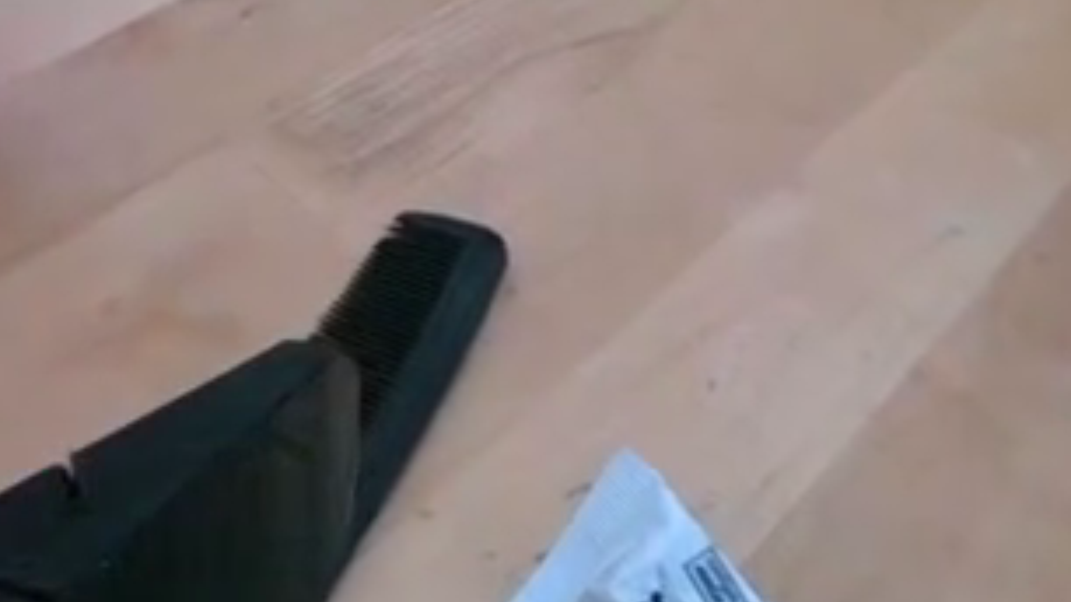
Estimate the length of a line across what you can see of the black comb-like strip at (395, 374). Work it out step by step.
Physical size: about 2.7 cm
Edge pixels: (321, 337), (443, 398)
Size in pixels = sqrt((443 - 321)^2 + (398 - 337)^2) = 136 px
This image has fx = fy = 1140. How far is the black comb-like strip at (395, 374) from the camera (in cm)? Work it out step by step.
Depth = focal length * physical size / size in pixels = 1140 * 2.7 / 136 = 22.6 cm
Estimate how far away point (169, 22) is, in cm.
27.3
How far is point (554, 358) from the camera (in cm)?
21.6
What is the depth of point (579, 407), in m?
0.210
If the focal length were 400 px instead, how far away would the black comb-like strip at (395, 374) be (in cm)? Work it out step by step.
Depth = focal length * physical size / size in pixels = 400 * 2.7 / 136 = 7.9 cm
